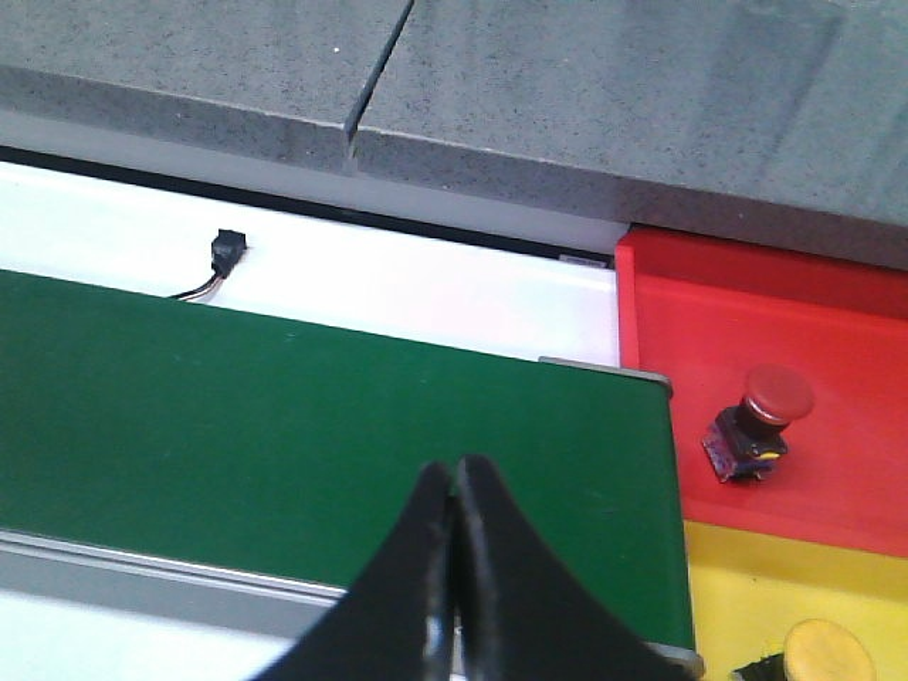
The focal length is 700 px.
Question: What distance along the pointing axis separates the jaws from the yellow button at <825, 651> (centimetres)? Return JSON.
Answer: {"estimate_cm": 13.4}

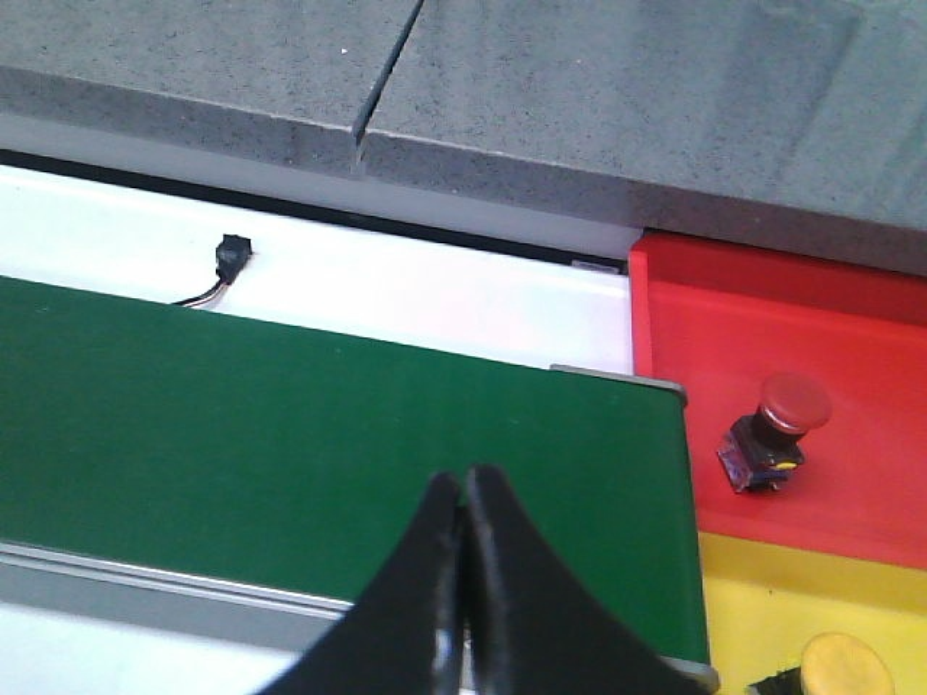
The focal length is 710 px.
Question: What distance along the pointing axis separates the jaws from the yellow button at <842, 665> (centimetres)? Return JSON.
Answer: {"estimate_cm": 13.4}

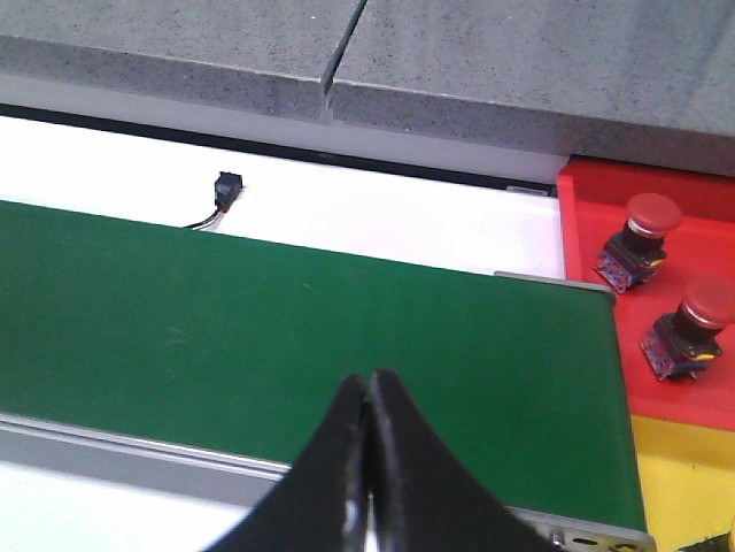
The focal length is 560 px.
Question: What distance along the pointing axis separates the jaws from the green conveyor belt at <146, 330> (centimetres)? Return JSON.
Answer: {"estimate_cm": 20.1}

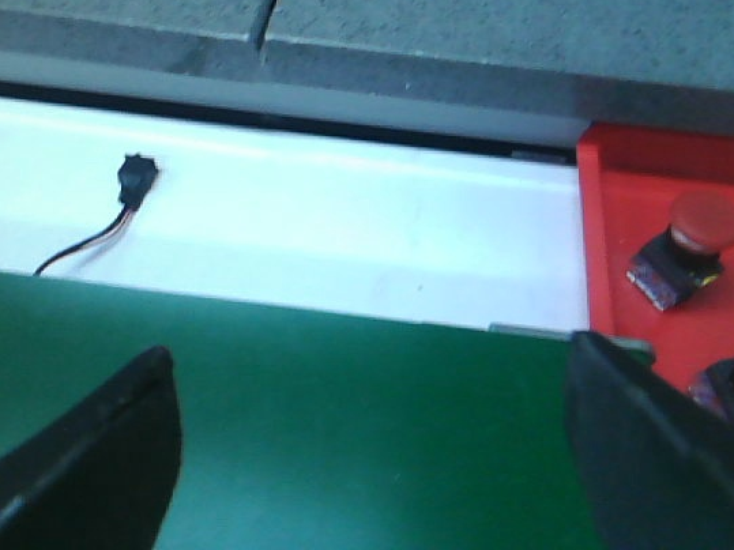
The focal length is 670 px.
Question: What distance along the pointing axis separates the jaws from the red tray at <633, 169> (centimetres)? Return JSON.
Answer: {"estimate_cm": 34.7}

